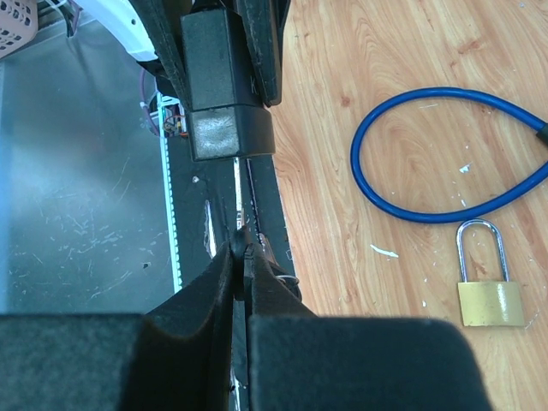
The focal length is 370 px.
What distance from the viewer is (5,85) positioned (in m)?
0.70

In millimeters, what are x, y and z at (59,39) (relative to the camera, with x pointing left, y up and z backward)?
(420, 324, -695)

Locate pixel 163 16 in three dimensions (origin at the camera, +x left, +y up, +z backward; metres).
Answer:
(0.036, 0.062, -0.118)

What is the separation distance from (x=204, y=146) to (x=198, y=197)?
1.353ft

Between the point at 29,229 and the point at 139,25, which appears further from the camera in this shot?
the point at 29,229

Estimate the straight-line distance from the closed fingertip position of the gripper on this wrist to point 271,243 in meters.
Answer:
0.34

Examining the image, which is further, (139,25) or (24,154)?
(24,154)

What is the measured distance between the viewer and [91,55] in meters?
0.66

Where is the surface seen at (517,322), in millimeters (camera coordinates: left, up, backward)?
(-246, -118, -381)

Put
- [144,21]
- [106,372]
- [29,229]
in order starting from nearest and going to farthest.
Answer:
[106,372], [144,21], [29,229]

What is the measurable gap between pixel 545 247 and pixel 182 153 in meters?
0.47

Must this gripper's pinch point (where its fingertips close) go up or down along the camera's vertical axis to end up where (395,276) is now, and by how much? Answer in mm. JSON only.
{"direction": "down", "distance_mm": 65}

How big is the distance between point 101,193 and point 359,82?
0.42 meters

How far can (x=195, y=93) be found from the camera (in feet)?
0.39

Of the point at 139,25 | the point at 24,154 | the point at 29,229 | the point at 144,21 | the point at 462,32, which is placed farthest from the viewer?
the point at 24,154

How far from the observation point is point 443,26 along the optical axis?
499 mm

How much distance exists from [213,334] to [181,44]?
101 millimetres

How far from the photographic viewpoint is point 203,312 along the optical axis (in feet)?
0.26

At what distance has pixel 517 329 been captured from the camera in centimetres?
39.1

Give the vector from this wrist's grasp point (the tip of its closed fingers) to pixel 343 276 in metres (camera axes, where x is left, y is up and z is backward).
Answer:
(-0.096, -0.068, -0.300)

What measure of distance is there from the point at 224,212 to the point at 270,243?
0.08 m

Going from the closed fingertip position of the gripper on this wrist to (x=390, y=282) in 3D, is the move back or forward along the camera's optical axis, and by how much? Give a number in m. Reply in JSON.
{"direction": "forward", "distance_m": 0.285}

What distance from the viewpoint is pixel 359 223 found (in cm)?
46.1

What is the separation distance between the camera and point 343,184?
0.48 m

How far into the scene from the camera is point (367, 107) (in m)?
0.50

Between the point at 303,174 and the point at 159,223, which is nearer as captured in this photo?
the point at 303,174

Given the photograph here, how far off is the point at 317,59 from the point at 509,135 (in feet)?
0.88
